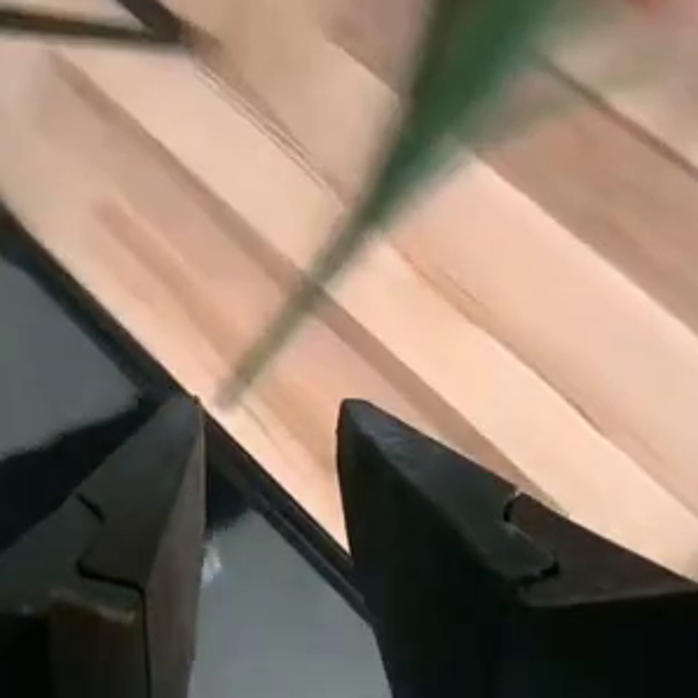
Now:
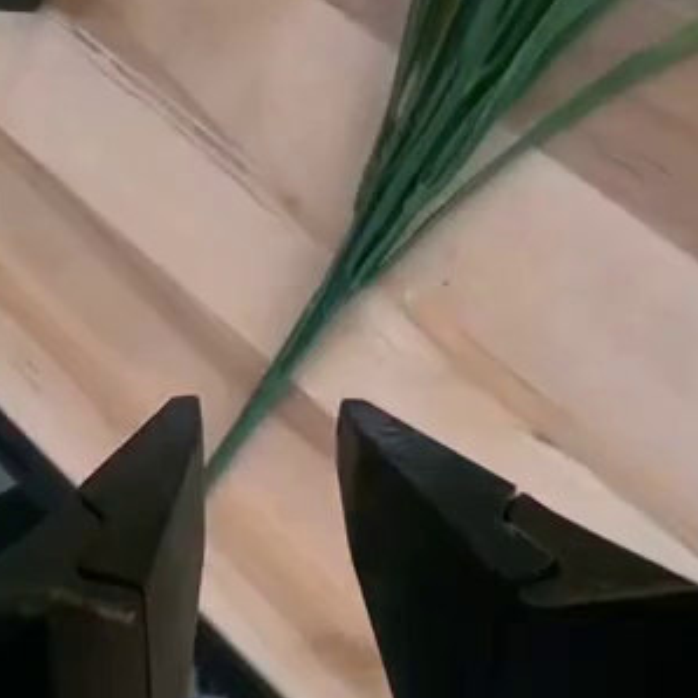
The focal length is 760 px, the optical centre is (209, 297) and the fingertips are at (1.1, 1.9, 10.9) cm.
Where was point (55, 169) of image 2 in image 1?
[179, 155]
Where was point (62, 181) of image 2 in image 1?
[182, 163]
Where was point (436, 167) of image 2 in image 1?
[421, 160]
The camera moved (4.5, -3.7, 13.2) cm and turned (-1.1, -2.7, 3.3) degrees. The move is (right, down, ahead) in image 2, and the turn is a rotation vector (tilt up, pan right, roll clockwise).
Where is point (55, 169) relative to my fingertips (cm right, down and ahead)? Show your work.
Same point in image 1: (179, 155)
Lens distortion: small
With the camera's turn undone = (179, 155) rotated by (1.1, 2.7, -3.3) degrees = (206, 141)
Parallax in x = 206 - 55 = 151 px
Pixels from centre = 206 - 209 = -3 px
Depth = (focal length * move right - pixels from centre * move ahead) / parallax = (760 * 4.5 - (-3) * 13.2) / 151 = (3420 - (-39.6)) / 151 = 3459.6 / 151 = 22.9 cm
Right of the camera = (x - centre x) * depth / focal length = (55 - 209) * 22.9 / 760 = -4.6 cm
Down from the camera = (y - centre y) * depth / focal length = (169 - 297) * 22.9 / 760 = -3.9 cm
From the fingertips = (right, down, depth) - fingertips = (-4.6, -3.9, 22.9) - (1.1, 1.9, 10.9) = (-5.7, -5.8, 12.0) cm
Would closing now pinch that exact spot? no
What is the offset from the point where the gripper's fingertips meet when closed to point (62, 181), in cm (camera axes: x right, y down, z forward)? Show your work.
Same point in image 1: (182, 163)
Lens distortion: small
With the camera's turn undone = (182, 163) rotated by (1.1, 2.7, -3.3) degrees = (210, 149)
Parallax in x = 210 - 62 = 148 px
Pixels from centre = 210 - 209 = 1 px
Depth = (focal length * move right - pixels from centre * move ahead) / parallax = (760 * 4.5 - 1 * 13.2) / 148 = (3420 - 13.2) / 148 = 3406.8 / 148 = 23.0 cm
Right of the camera = (x - centre x) * depth / focal length = (62 - 209) * 23.0 / 760 = -4.4 cm
Down from the camera = (y - centre y) * depth / focal length = (181 - 297) * 23.0 / 760 = -3.5 cm
From the fingertips = (right, down, depth) - fingertips = (-4.4, -3.5, 23.0) - (1.1, 1.9, 10.9) = (-5.5, -5.4, 12.1) cm
Would closing now pinch that exact spot? no
